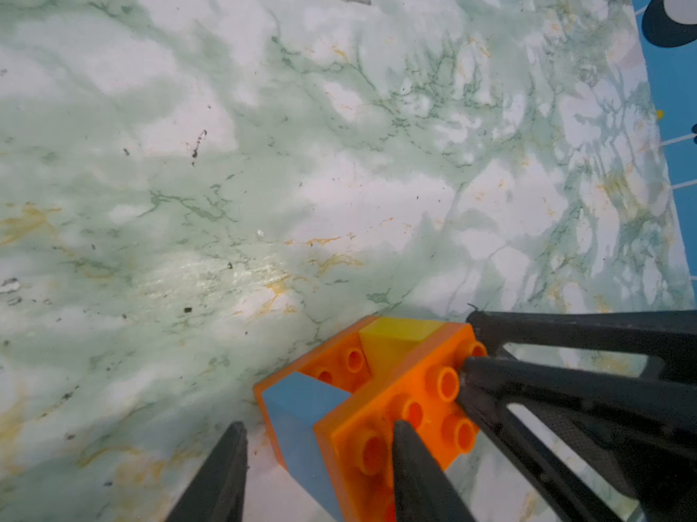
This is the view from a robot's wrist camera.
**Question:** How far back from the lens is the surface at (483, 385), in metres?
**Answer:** 0.116 metres.

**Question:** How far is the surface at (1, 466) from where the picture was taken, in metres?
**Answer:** 0.095 metres.

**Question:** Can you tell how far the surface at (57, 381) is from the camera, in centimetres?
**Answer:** 10.3 centimetres.

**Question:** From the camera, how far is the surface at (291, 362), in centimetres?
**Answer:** 15.1 centimetres.

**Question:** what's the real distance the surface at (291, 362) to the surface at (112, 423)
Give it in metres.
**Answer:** 0.067 metres.

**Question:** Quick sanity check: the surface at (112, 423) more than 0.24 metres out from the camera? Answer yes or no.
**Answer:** No.

